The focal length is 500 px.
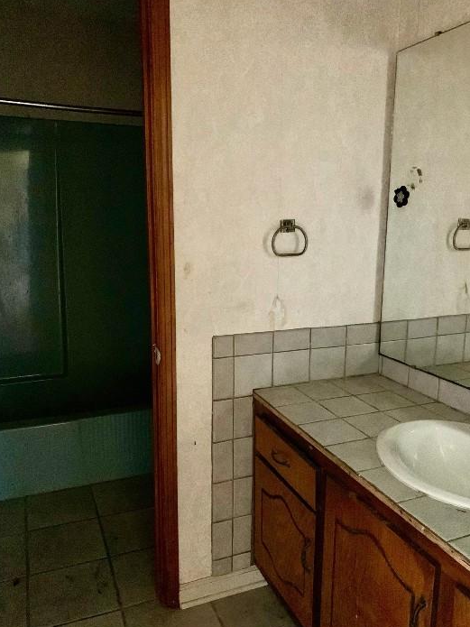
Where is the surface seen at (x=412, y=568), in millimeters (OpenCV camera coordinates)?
(376, 540, 1041)

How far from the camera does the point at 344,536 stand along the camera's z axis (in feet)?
4.24

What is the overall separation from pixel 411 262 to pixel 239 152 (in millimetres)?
742

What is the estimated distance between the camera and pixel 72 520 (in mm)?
2373

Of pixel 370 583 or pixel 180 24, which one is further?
pixel 180 24

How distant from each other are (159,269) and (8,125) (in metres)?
1.57

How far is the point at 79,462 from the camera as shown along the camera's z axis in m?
2.68

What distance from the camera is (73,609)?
183 cm

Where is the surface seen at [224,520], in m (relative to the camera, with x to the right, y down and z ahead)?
(-0.04, 0.77, 1.85)

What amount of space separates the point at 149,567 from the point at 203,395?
2.82 feet

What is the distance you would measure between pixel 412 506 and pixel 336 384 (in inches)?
31.7

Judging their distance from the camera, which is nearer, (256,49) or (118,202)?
(256,49)

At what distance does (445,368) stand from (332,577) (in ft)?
2.55

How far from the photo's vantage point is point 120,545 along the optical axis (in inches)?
86.4

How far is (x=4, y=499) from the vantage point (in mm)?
2533

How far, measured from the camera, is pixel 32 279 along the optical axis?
2734 mm

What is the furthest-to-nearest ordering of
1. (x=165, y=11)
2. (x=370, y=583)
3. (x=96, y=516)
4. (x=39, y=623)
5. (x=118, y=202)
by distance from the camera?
(x=118, y=202)
(x=96, y=516)
(x=39, y=623)
(x=165, y=11)
(x=370, y=583)

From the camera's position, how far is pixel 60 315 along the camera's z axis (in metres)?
2.82

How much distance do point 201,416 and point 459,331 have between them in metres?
0.94

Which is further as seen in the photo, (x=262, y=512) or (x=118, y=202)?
(x=118, y=202)

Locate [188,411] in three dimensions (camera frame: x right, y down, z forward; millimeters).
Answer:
(-161, 344, 1742)

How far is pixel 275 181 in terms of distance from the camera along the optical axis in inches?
67.3

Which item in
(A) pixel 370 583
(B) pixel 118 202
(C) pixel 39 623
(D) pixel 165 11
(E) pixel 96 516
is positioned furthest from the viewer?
(B) pixel 118 202
